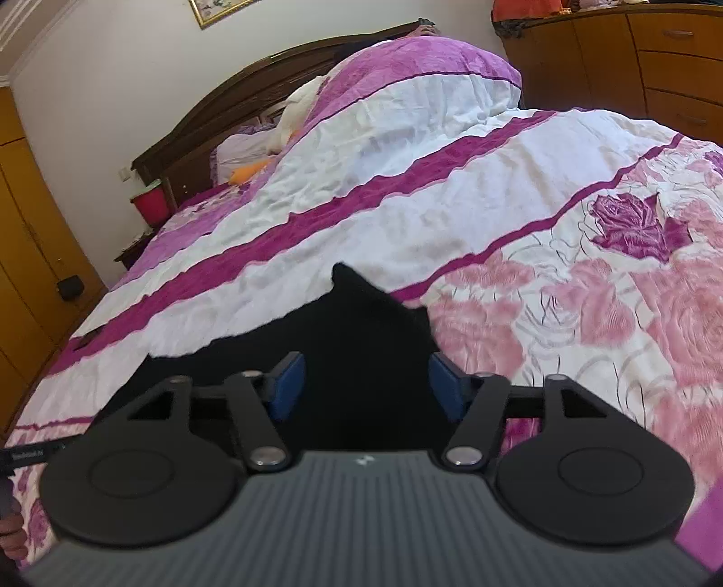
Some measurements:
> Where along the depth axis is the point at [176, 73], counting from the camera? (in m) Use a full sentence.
The point at [176, 73] has a depth from the camera of 1.60 meters.
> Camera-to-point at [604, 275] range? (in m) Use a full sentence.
Along the camera's viewing axis, the point at [604, 275] is 0.22 meters out.
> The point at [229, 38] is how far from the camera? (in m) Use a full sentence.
The camera is separated from the point at [229, 38] by 1.55 meters.
